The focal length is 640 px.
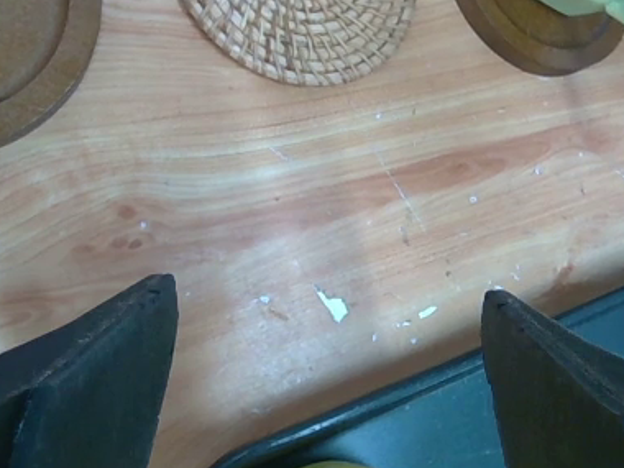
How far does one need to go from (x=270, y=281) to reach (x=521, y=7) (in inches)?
6.72

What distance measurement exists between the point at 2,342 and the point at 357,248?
0.128 metres

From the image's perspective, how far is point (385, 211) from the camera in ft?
0.854

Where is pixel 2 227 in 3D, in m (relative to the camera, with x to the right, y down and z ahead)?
(-0.099, -0.002, 0.206)

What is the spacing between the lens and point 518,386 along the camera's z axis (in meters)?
0.119

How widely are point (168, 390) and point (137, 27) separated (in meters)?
0.128

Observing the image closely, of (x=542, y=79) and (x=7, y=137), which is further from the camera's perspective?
(x=542, y=79)

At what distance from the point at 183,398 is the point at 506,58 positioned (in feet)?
0.665

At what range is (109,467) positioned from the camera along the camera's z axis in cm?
10.9

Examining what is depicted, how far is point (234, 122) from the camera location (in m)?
0.239

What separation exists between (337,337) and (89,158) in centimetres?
11.1

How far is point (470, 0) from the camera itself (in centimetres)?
27.9

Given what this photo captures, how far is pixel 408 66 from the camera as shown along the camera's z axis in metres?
0.271

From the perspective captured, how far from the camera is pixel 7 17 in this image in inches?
8.04

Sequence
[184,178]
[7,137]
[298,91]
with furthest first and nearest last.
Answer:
[298,91] → [184,178] → [7,137]

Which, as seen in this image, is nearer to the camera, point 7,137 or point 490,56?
point 7,137

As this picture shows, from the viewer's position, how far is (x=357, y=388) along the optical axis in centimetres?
24.8

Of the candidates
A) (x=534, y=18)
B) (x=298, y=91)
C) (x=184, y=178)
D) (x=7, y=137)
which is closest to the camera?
(x=7, y=137)

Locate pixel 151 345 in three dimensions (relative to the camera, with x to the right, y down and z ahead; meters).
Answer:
(-0.033, 0.023, 0.133)

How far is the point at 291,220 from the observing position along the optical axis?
24.4 centimetres

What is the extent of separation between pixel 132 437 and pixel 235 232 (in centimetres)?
12.0

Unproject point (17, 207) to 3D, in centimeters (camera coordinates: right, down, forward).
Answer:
(-9.5, -0.9, 20.8)

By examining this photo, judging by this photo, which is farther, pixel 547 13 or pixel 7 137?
pixel 547 13
